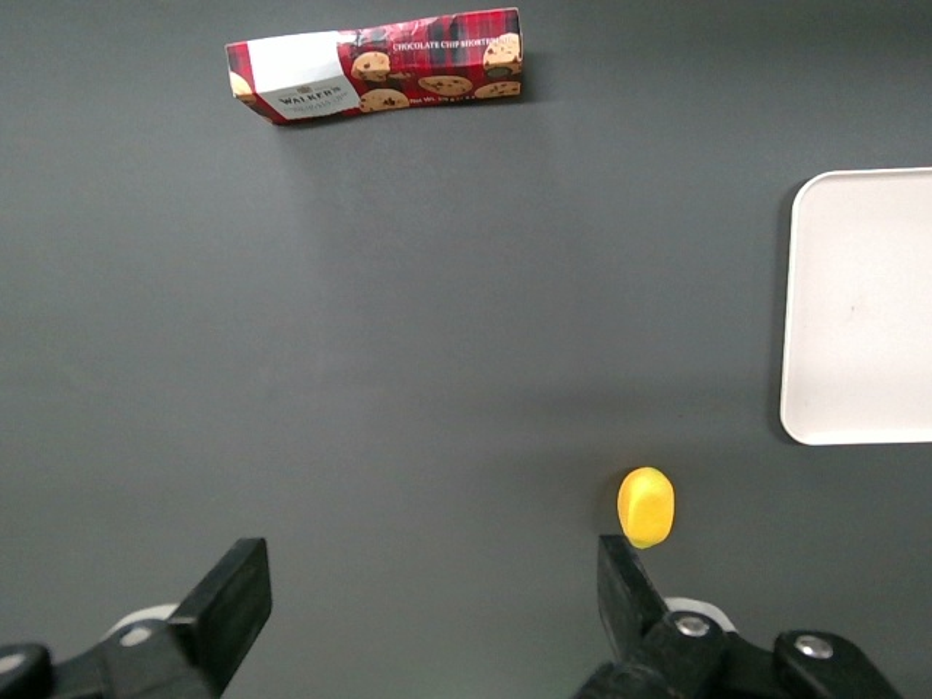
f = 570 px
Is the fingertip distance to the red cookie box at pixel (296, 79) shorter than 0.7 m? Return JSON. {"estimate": true}
